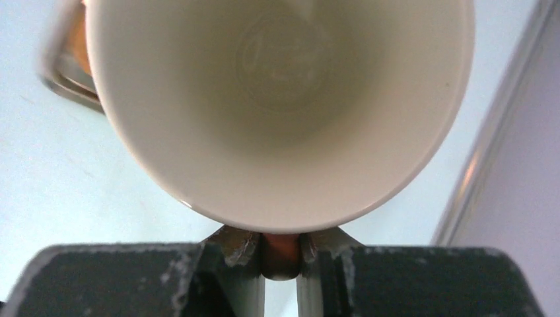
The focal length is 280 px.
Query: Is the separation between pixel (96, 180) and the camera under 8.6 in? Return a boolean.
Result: false
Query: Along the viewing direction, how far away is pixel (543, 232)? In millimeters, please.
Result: 345
